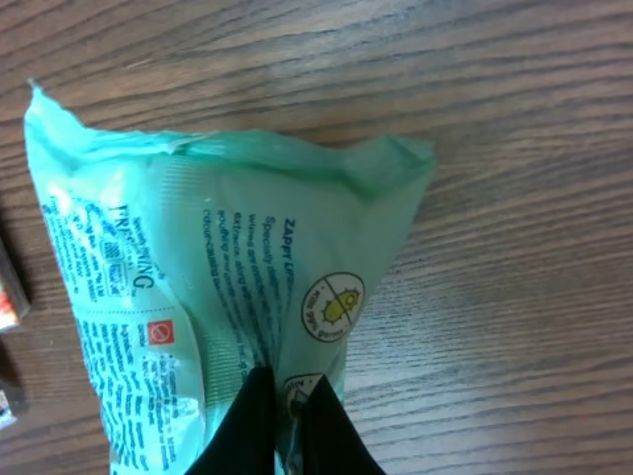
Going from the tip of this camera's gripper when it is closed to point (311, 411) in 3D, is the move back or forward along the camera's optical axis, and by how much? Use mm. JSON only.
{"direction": "back", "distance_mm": 23}

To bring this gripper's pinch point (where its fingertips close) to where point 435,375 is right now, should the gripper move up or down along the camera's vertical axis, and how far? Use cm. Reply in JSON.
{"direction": "down", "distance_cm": 3.1}

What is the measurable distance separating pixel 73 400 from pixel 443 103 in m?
0.251

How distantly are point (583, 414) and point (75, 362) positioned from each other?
0.259 meters

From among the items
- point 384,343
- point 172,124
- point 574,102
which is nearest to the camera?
point 574,102

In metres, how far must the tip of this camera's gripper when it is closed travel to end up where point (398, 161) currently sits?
0.110

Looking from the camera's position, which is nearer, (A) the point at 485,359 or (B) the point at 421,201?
(B) the point at 421,201

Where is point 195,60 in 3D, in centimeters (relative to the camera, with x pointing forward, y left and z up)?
(17.3, 5.0, 7.3)

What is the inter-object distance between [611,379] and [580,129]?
0.112 metres

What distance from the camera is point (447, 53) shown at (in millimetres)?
162

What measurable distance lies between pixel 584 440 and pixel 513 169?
0.446 feet

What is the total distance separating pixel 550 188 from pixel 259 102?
121 mm

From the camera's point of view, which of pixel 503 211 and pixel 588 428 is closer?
pixel 503 211

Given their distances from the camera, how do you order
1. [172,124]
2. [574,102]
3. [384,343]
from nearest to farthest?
1. [574,102]
2. [172,124]
3. [384,343]

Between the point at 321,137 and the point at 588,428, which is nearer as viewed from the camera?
the point at 321,137

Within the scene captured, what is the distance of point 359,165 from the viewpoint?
0.174 m

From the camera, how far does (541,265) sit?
7.20 inches

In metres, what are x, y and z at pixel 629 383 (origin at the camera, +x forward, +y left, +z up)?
(0.195, -0.138, -0.064)

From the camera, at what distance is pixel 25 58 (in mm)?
180

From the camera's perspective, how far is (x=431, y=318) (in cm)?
19.7

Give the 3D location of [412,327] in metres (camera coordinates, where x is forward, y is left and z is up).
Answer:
(0.199, -0.044, -0.042)

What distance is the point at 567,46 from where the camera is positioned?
0.514ft

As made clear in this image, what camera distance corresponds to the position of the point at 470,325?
195 mm

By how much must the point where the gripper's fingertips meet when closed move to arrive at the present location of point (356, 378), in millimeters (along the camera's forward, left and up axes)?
(117, -25, -35)

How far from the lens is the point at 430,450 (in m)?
0.220

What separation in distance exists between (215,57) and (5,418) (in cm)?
23.0

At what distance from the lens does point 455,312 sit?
19.4 centimetres
